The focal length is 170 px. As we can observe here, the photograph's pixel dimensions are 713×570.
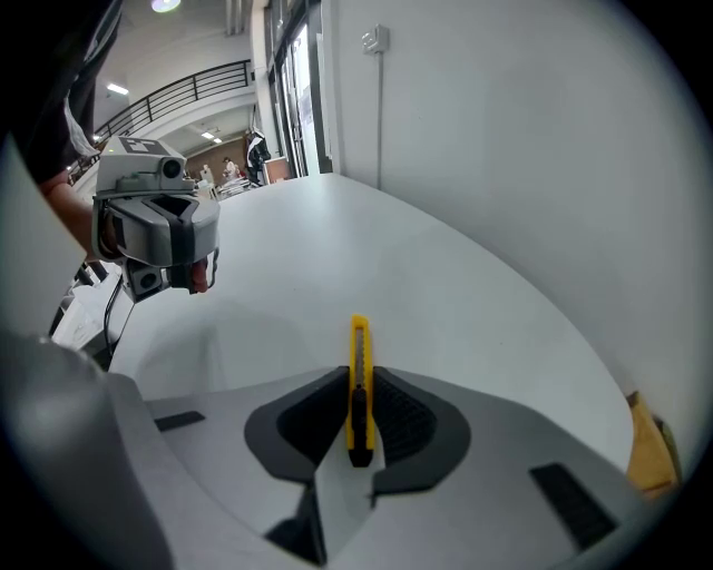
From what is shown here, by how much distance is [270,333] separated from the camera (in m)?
0.149

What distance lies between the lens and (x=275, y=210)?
1.316ft

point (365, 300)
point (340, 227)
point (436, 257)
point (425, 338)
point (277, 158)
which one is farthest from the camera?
point (277, 158)

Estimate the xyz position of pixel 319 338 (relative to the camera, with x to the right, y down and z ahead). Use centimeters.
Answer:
(-3.5, 4.9, 14.3)

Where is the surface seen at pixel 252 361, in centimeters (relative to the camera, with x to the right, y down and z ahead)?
(-9.4, 6.9, 12.8)

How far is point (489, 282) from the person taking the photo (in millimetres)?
180

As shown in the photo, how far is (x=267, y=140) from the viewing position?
117.55 inches

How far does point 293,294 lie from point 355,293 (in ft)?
0.234

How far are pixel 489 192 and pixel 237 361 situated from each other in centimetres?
50.5

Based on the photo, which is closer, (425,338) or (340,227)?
(425,338)

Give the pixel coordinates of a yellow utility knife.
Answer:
(360, 367)

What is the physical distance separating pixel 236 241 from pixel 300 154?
281.4 centimetres

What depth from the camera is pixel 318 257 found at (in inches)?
9.17

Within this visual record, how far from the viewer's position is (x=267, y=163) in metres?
2.764

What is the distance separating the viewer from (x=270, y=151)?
314.5 cm

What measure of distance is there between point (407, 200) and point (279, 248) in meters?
0.457

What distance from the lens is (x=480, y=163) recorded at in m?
0.273

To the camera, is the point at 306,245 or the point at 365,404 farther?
the point at 306,245
